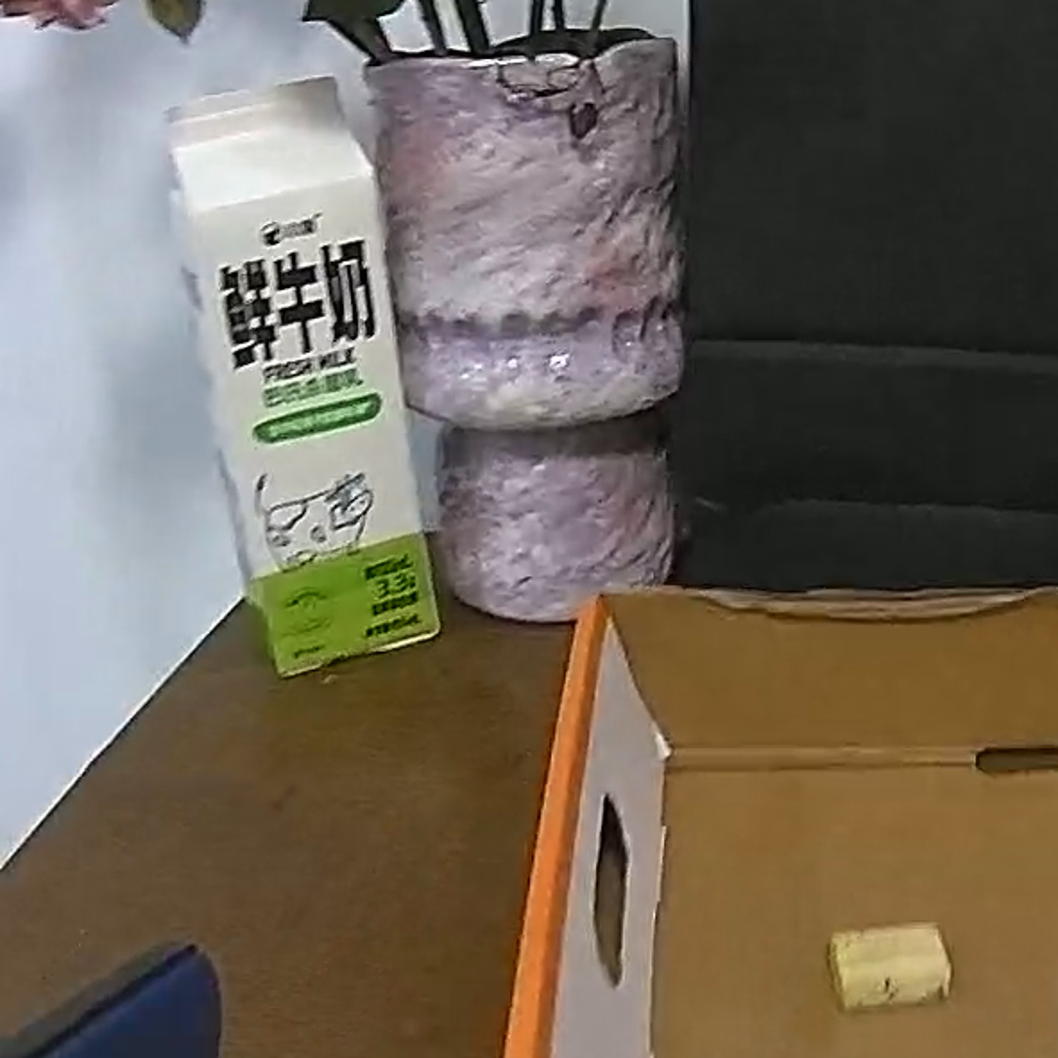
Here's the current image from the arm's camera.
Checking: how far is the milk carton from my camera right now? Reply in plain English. 46.7 cm or so.
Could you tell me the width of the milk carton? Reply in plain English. Best guess: 7.1 cm.
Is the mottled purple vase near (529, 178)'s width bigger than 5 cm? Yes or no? yes
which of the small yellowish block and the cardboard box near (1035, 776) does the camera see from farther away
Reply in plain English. That would be the cardboard box.
